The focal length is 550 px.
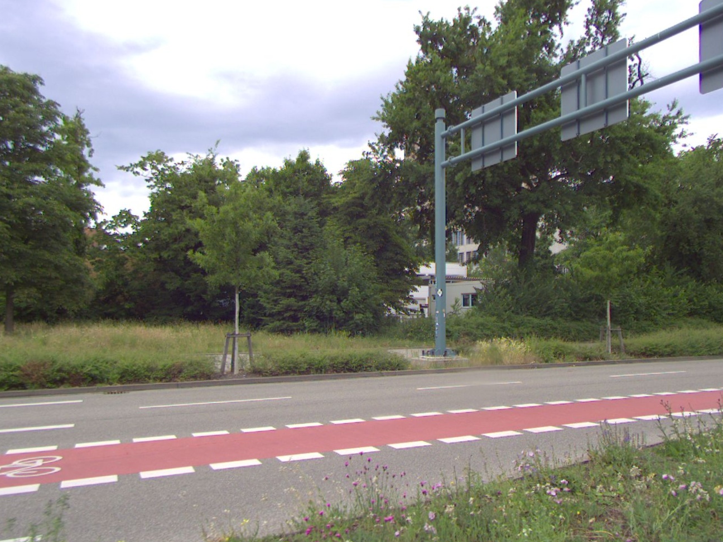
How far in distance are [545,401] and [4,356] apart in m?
11.3

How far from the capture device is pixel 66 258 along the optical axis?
2294cm

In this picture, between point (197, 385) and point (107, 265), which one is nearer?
point (197, 385)

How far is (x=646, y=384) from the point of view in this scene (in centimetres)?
1187

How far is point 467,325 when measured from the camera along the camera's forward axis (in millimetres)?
24793

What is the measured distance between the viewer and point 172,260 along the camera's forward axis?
99.0ft

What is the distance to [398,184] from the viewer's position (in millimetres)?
30192

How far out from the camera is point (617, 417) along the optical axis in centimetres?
784

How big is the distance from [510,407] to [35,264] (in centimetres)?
1989

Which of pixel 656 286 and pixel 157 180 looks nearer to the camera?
pixel 157 180

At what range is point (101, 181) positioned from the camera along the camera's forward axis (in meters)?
28.5

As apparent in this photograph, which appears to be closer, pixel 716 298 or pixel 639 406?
pixel 639 406

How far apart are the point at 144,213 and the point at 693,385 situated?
2731 centimetres

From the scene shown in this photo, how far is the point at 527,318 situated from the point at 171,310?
18.9 meters

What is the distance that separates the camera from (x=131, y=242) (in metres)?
28.0

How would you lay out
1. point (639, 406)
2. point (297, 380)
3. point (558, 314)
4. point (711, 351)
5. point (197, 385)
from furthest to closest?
point (558, 314), point (711, 351), point (297, 380), point (197, 385), point (639, 406)

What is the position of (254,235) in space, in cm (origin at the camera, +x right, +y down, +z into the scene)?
(-293, -92, 1487)

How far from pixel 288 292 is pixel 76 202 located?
404 inches

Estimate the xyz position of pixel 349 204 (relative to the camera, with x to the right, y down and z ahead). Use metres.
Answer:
(-0.78, -3.95, 34.59)

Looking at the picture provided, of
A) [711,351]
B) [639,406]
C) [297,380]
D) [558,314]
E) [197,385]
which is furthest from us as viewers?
[558,314]

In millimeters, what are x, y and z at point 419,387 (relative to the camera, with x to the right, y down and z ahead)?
(1226, 2409, 11721)

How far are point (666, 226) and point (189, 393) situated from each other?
34.6 metres

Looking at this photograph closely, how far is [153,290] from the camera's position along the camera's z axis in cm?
3151
